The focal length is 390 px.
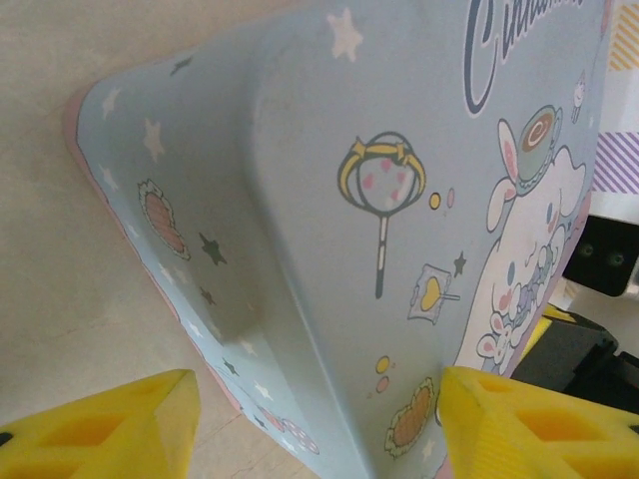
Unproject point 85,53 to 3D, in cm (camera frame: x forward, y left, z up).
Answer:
(9.2, 5.4, 4.4)

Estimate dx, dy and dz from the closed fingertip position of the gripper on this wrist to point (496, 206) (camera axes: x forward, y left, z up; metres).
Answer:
(0.002, -0.044, 0.044)

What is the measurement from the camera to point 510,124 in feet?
0.30

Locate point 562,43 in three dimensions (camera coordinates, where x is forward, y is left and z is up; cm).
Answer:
(10.5, -6.7, 5.4)

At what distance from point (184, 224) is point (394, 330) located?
4.2 cm

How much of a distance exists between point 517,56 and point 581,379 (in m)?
0.18

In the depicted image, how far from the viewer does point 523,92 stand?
0.303 feet

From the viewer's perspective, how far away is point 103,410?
7.0cm

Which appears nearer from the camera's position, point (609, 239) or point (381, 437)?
point (381, 437)

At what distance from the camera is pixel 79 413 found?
0.07 meters

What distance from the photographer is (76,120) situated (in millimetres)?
87

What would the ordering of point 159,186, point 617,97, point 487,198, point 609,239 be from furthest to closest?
point 617,97 > point 609,239 > point 487,198 > point 159,186

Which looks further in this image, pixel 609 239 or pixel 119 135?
pixel 609 239

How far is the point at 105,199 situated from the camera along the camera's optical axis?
97mm

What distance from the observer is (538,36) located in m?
0.09

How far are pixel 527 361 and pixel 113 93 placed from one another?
0.625 ft

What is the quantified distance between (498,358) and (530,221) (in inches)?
1.73

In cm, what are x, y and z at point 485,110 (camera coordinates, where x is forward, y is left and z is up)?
(7.9, -3.5, 2.7)

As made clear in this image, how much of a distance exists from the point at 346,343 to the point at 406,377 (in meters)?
0.02

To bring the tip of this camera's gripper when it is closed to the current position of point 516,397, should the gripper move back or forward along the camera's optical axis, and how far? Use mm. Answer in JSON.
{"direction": "back", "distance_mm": 20}

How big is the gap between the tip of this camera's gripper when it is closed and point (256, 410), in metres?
0.04

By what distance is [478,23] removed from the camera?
0.07 m

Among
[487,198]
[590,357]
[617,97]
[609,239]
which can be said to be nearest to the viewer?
[487,198]

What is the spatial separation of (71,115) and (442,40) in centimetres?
8.0

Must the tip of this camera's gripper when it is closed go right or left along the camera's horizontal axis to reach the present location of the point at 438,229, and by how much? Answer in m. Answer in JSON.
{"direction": "right", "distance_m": 0.023}

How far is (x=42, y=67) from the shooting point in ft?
0.28

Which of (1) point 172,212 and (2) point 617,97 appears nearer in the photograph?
(1) point 172,212
